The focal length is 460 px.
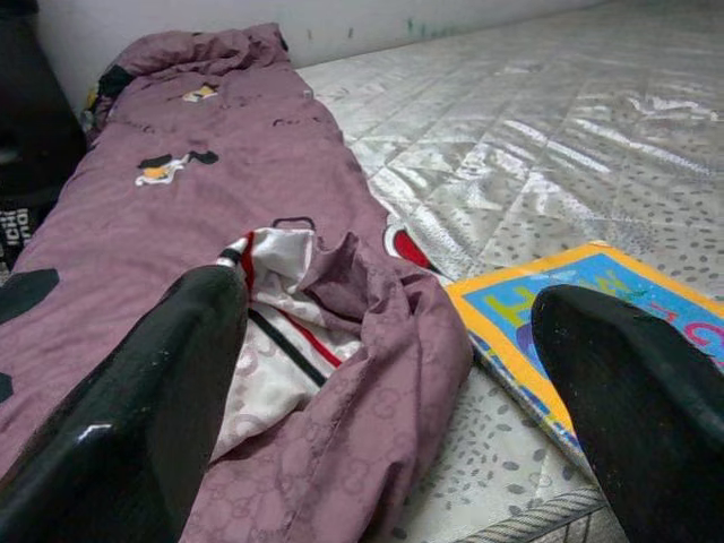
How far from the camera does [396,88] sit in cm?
94.7

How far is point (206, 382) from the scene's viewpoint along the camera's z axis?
0.077 metres

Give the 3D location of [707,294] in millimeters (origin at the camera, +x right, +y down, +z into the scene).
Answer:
(243, 18, 323)

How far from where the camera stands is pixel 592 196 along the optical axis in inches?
18.29

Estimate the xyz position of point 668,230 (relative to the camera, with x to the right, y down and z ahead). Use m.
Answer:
(0.264, -0.034, 0.397)

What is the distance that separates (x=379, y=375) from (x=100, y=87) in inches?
48.82

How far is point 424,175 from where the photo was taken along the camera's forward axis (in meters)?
0.568

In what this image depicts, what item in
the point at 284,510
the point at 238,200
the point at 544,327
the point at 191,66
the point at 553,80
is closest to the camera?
the point at 544,327

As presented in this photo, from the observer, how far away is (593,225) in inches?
16.58

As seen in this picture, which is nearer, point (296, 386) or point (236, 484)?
point (236, 484)

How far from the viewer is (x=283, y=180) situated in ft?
1.768

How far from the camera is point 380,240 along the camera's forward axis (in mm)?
391

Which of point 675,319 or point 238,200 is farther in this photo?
point 238,200

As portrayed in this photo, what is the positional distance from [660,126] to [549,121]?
0.453 feet

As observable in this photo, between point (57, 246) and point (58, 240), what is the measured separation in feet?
0.051

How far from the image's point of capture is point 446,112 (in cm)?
76.2

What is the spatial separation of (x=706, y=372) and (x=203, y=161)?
0.686 m

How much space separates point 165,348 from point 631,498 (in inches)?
2.86

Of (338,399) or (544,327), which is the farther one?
(338,399)

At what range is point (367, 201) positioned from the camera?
1.474ft

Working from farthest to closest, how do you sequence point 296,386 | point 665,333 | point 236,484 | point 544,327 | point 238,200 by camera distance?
point 238,200, point 296,386, point 236,484, point 544,327, point 665,333

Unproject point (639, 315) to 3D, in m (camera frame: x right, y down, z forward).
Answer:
(0.045, 0.008, 0.075)

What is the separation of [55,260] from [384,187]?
36.8 centimetres
